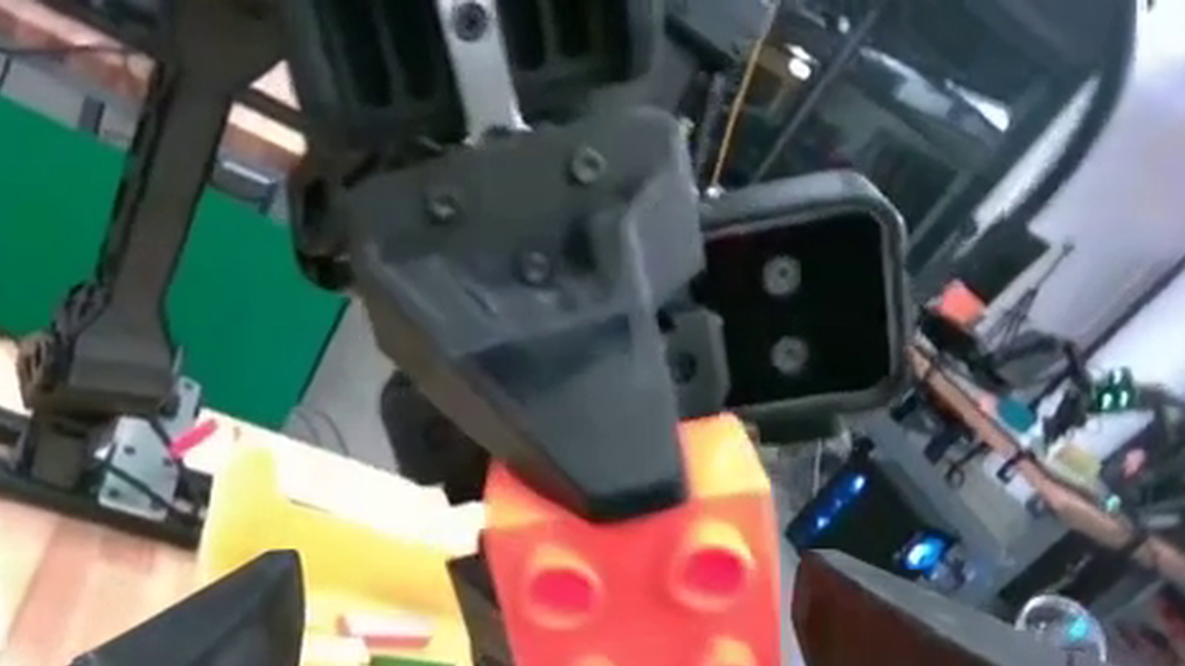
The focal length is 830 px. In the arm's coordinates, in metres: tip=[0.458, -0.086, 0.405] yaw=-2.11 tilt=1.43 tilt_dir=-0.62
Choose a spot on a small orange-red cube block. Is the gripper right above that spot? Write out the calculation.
Small orange-red cube block: at (639, 598)
Spot straight below the gripper: (574, 593)
Offset right in the picture ~ 0.000 m
Offset up in the picture ~ -0.014 m
Picture right, in the arm's axes = (cos(yaw), sin(yaw)) = (cos(-2.11), sin(-2.11)) = (-0.513, -0.858)
Picture up, in the arm's axes = (-sin(yaw), cos(yaw)) = (0.858, -0.513)
Move = offset right * picture right + offset up * picture up = 0.000 * (-0.513, -0.858) + (-0.014) * (0.858, -0.513) = (-0.012, 0.007) m
Goal = tip + move = (0.458, -0.086) + (-0.012, 0.007) = (0.446, -0.079) m
Distance to move = sqrt((-0.012)**2 + 0.007**2) = 0.014 m
Lined up (within 0.02 m)? 0.014 < 0.02, so yes
